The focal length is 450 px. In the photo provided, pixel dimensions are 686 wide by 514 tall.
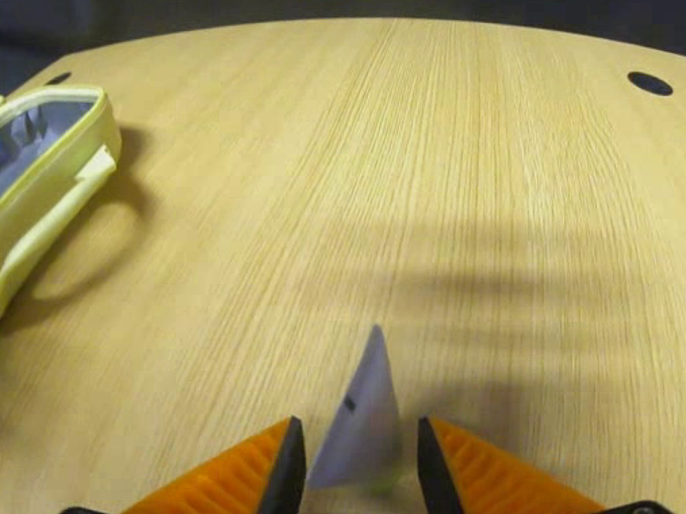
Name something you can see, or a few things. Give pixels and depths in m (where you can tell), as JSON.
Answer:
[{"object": "small white tube", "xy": [363, 414]}, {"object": "wooden counter", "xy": [510, 190], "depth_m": 0.273}]

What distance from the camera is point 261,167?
0.320 metres

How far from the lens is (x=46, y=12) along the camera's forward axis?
0.539m

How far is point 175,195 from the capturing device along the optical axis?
311mm

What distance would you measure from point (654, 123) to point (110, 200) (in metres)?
0.489

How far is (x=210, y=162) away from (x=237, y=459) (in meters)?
0.277

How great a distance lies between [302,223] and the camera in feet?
0.902

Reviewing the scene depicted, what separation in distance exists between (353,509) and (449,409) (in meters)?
0.068

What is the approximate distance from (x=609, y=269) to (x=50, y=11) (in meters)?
0.923

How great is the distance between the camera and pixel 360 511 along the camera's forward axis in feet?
0.507

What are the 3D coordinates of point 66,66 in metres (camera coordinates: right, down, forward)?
(-0.518, -0.395, 0.617)

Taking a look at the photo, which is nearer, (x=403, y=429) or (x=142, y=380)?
(x=403, y=429)

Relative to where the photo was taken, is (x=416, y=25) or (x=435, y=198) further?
(x=416, y=25)

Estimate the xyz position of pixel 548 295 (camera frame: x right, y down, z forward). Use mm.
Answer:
(112, 25, 218)

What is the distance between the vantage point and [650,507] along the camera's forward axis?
0.062 meters

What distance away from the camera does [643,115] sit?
0.321 m

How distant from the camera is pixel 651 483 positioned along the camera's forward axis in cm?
13.9
